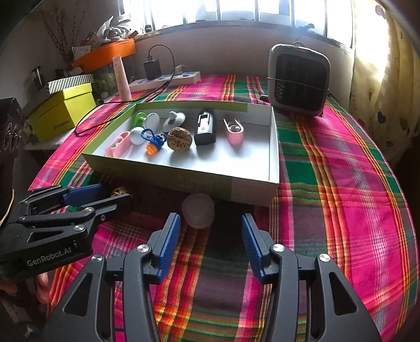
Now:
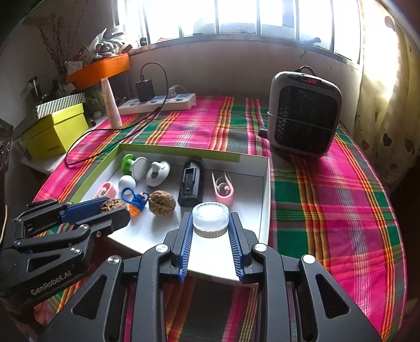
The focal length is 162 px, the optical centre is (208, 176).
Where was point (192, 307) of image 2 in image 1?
[213, 227]
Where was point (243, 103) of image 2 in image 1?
[244, 80]
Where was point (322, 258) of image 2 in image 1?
[329, 185]
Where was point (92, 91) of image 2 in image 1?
[99, 73]
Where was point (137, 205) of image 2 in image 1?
[155, 144]
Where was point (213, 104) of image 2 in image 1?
[217, 80]
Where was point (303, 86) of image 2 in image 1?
[295, 53]
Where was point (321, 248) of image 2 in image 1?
[326, 178]
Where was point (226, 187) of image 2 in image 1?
[237, 127]
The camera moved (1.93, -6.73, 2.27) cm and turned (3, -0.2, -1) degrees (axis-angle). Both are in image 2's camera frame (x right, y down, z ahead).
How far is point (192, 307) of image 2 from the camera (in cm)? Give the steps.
Match in image 1: (213, 227)
Lens distortion: too large to triangulate
Depth by eye: about 11.1 cm
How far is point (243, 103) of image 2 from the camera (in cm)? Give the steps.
Match in image 1: (244, 80)
Lens distortion: too large to triangulate
Depth by eye: about 42.2 cm
